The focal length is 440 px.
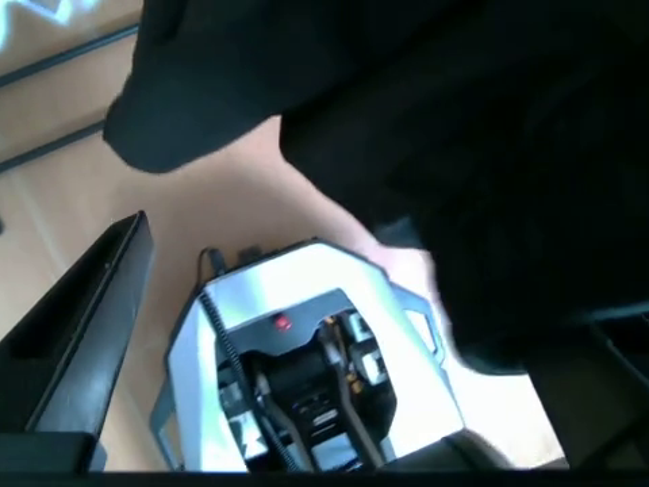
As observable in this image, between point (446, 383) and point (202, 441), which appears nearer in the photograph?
point (202, 441)

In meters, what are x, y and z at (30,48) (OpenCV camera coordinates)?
(-0.650, -0.433, 0.918)

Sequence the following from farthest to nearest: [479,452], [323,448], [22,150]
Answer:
[22,150] → [323,448] → [479,452]

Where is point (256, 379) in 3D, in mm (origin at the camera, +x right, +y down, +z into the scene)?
(-141, 275, 892)

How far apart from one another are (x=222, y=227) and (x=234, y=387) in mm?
379

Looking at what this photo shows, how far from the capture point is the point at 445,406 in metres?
0.958

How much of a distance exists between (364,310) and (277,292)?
182 millimetres

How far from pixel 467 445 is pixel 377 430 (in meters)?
0.594

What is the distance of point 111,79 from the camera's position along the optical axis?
3.163 feet

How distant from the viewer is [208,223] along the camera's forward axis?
3.419 feet

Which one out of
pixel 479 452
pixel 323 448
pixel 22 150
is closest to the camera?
pixel 479 452

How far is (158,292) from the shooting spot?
1.019 metres

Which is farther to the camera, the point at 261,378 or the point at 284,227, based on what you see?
the point at 284,227

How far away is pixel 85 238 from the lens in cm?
97.1

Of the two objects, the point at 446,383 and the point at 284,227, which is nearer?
the point at 446,383

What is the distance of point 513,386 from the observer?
132.3cm

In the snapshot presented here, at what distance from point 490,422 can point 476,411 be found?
0.057 m

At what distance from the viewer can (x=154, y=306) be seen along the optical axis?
1.019 metres

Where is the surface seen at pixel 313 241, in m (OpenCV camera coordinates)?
(-0.025, -0.005, 0.867)

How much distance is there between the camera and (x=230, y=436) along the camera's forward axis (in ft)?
2.746

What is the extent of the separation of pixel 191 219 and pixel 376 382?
56.1cm

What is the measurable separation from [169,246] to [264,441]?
483mm

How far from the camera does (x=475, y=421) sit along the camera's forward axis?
51.08 inches
